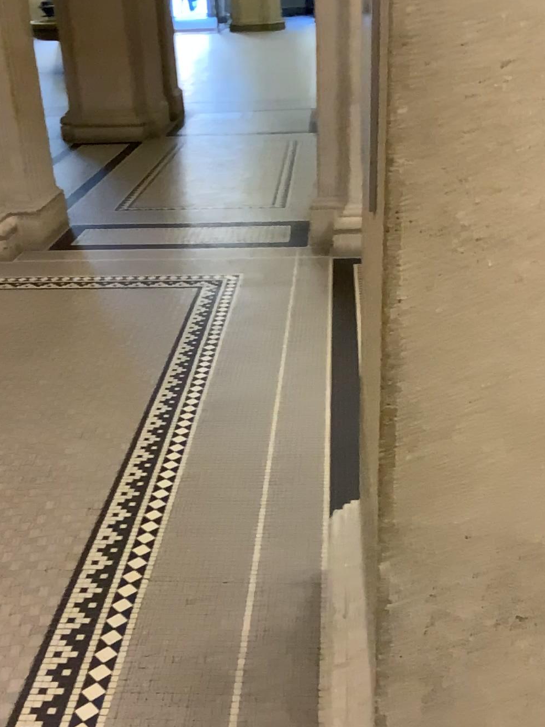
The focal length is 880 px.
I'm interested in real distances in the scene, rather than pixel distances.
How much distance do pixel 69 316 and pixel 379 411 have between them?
342cm

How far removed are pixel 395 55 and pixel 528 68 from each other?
0.15m

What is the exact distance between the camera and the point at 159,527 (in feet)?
8.75

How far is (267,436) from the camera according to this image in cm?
319

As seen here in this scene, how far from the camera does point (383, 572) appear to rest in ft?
4.38

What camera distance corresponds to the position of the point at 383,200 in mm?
1123

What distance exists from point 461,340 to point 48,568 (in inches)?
67.1

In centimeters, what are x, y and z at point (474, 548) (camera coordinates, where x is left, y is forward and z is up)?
(-30, 130, -28)

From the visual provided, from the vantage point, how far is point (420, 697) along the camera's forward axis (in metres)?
1.43

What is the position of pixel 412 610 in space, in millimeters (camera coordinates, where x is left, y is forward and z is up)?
(-220, 1357, -388)

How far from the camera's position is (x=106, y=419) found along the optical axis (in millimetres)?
3351

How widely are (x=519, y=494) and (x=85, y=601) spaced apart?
1458mm

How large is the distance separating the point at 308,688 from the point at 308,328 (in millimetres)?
2282

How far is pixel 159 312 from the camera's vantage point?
4398 mm

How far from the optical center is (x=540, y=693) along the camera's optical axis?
4.62ft

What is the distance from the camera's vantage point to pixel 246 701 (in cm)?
199

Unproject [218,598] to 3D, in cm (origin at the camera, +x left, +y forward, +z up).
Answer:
(15, 234, -64)

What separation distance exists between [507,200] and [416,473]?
40 cm
